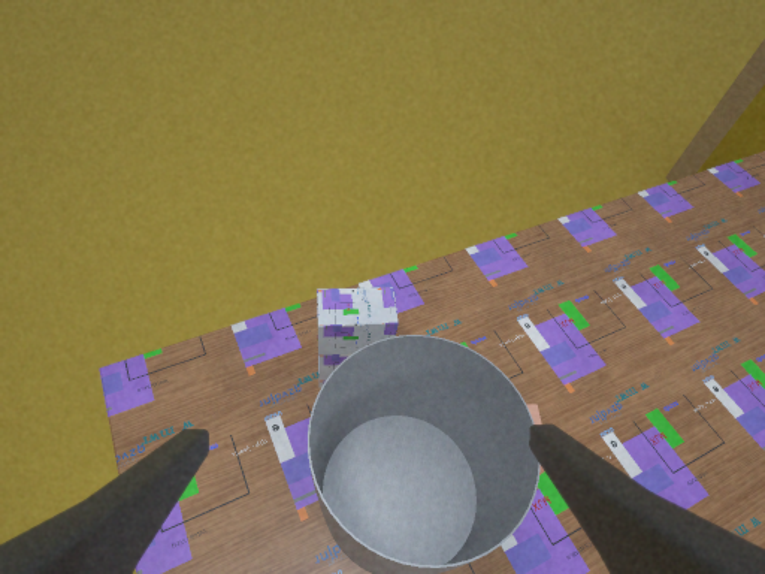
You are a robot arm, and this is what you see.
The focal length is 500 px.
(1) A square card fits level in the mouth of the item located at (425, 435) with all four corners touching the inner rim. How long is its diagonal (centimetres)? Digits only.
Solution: 15.7
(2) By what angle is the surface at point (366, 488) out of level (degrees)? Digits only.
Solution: 0
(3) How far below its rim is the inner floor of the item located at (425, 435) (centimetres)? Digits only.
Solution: 13.9
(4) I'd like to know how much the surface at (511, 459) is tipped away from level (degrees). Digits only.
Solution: 87
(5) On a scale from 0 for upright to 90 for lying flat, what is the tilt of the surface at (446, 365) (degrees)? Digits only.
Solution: 3
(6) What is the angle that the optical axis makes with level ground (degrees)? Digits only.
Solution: 53
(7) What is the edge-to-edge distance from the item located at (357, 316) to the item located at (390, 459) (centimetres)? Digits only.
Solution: 2.7
